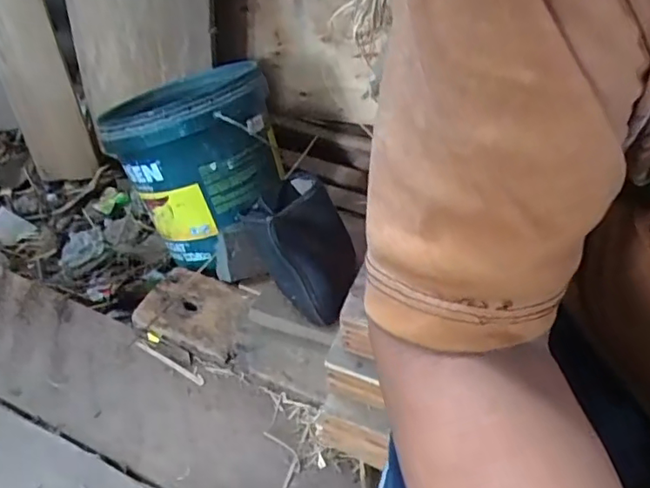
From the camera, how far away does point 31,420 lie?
2.592ft

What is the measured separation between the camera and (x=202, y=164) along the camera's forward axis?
897mm

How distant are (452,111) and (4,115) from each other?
4.947 ft

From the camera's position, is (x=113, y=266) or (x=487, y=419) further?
(x=113, y=266)

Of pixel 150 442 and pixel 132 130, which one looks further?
pixel 132 130

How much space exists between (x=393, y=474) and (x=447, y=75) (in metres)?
0.224

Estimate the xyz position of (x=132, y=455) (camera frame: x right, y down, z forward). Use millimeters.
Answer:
(-269, 295, 768)

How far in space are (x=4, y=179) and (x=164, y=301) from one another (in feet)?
2.411

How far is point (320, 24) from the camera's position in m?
1.087

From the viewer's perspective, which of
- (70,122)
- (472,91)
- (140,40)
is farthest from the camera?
(70,122)

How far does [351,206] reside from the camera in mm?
1101

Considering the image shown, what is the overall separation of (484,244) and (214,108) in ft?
2.452

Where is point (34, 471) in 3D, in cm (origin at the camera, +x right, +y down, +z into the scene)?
(-38.8, 30.4, 72.8)

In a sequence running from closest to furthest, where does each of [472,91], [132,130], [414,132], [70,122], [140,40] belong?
[472,91] → [414,132] → [132,130] → [140,40] → [70,122]

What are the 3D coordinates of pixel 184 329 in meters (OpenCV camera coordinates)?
(-0.232, 0.141, 0.907)

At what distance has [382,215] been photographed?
0.218 meters

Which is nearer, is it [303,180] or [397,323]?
[397,323]

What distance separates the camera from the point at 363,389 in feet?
1.922

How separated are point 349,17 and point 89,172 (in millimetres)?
807

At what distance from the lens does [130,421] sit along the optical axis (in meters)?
0.805

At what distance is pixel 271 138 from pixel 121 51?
0.408 metres

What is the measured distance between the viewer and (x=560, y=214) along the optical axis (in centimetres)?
18.4

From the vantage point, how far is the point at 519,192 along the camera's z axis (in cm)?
17.9
